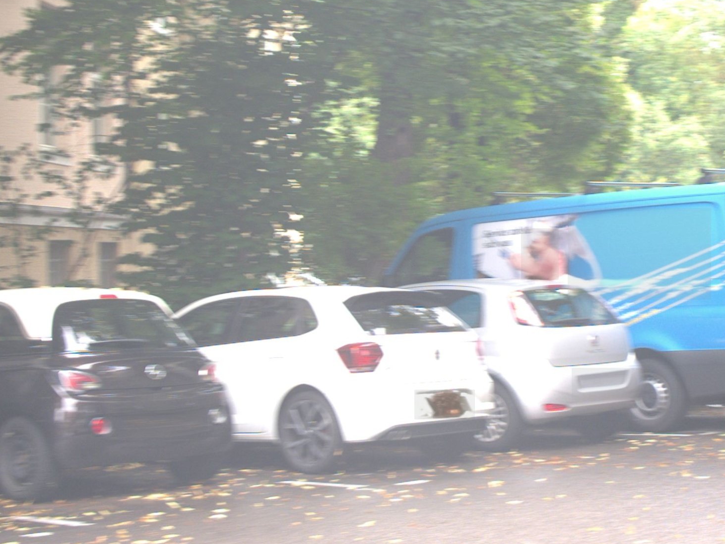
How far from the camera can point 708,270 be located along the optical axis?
15.4 metres

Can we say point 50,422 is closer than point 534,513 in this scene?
No

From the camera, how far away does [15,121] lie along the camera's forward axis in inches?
994

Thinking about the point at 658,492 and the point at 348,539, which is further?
the point at 658,492

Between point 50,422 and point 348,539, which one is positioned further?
point 50,422

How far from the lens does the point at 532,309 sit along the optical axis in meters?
14.4

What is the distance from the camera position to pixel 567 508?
10820 mm

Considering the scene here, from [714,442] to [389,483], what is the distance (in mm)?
4050

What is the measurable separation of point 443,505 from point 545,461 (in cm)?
310

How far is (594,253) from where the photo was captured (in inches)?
645

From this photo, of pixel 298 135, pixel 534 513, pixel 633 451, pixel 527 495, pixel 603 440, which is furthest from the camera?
pixel 298 135

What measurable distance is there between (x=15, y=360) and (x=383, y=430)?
2768mm

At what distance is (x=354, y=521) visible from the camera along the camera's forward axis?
1006 cm

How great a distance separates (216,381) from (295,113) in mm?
6854

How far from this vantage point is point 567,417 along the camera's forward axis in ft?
46.1

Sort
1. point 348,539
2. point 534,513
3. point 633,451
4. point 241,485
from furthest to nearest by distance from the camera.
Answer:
point 633,451 > point 241,485 > point 534,513 > point 348,539

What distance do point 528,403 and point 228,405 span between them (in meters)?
3.18

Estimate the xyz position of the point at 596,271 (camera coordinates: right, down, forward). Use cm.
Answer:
(224, -1, 1632)

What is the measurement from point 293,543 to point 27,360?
306 cm

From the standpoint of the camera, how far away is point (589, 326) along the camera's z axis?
14.5 metres

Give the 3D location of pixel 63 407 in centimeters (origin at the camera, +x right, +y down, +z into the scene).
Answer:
(-198, 89, 1127)

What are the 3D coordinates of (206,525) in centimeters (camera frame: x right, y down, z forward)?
(-93, 151, 1016)

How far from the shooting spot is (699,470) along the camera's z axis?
1296 centimetres
